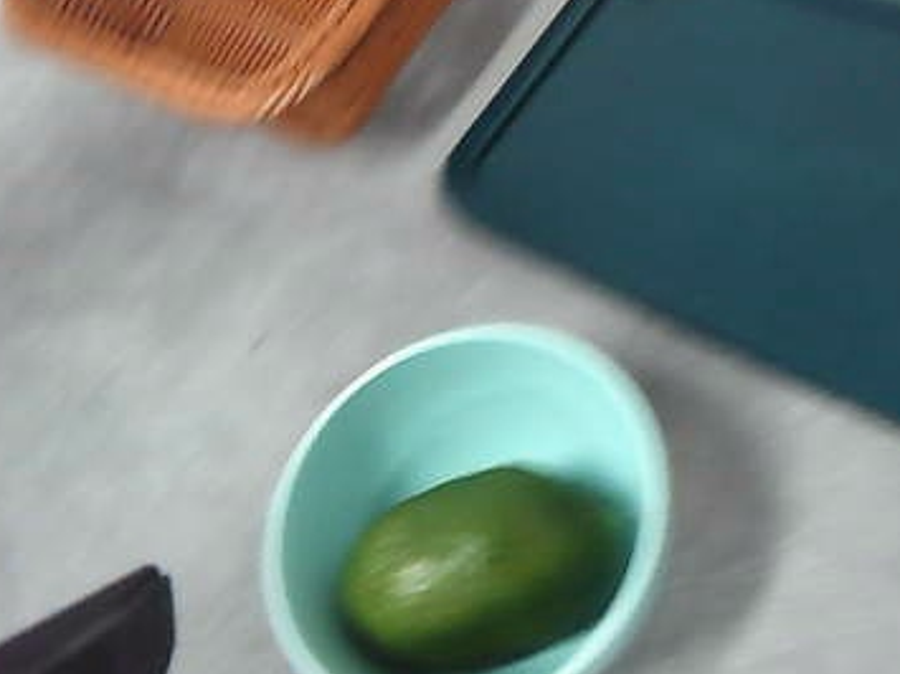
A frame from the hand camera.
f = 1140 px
If the gripper moves 100 millimetres in the direction it points, is it still short of the teal bowl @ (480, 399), or not?
A: Yes B: No
A: Yes
Determine the left-right offset of the avocado from the fingertips.
A: 27 millimetres to the right B: 27 millimetres to the left
B: 27 millimetres to the left
How far should I advance the hand so its fingertips are level with the avocado?
A: 173 millimetres B: 84 millimetres C: 120 millimetres
A: 173 millimetres
For alignment with the teal bowl, would you move the gripper left or right?
A: right B: left
B: left
